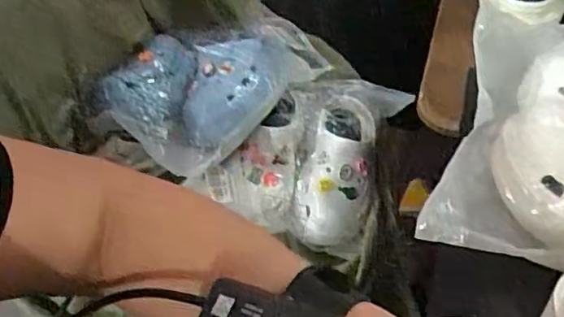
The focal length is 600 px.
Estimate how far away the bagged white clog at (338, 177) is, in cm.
89.6
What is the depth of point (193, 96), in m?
0.846
